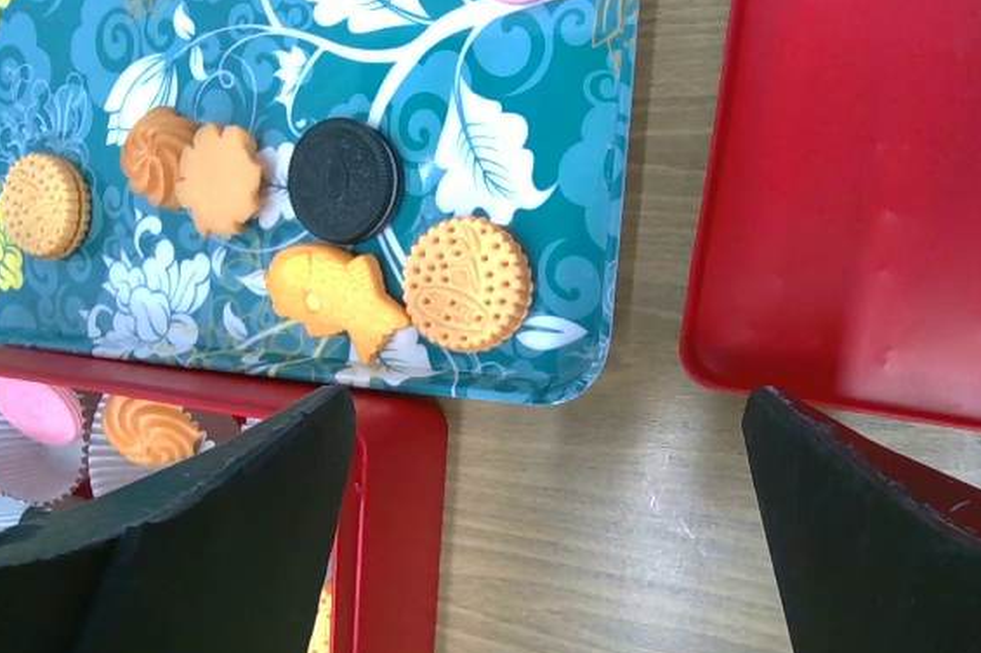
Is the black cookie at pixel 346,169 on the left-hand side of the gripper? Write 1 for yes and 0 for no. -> 1
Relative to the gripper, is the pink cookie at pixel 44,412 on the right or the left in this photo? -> Left
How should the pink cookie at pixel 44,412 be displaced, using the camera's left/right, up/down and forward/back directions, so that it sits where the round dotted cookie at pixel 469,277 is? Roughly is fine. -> Right: 8 in, then up: 2 in, then back: 3 in
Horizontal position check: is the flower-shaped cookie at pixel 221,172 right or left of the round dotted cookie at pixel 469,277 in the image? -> Left
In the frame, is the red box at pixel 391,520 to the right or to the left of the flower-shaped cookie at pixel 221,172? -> Right
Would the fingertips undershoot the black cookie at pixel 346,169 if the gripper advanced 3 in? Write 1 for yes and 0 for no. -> 1
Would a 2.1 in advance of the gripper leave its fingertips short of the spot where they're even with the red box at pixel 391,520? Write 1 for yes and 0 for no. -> 0
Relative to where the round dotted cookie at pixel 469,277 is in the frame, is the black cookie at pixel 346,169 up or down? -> Up
